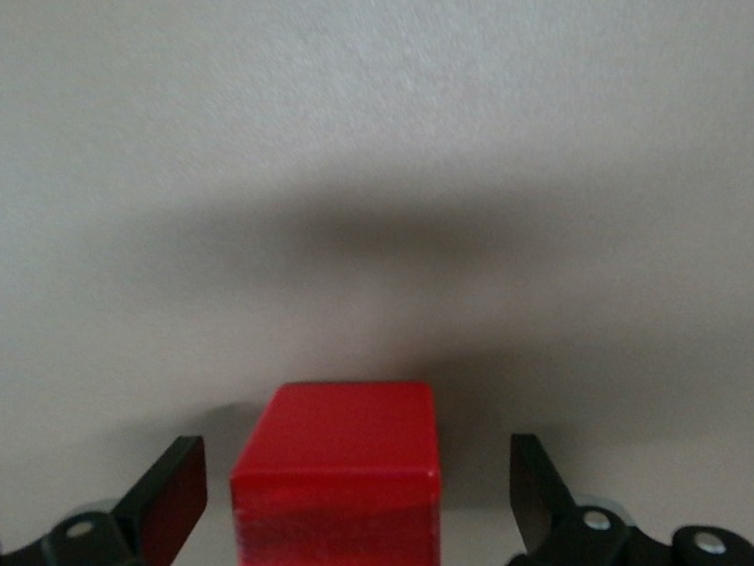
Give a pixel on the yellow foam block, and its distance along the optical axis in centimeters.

This image doesn't seem to have a yellow foam block in it.

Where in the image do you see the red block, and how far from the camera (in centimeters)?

<336, 466>, 12.2 centimetres

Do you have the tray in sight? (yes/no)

no

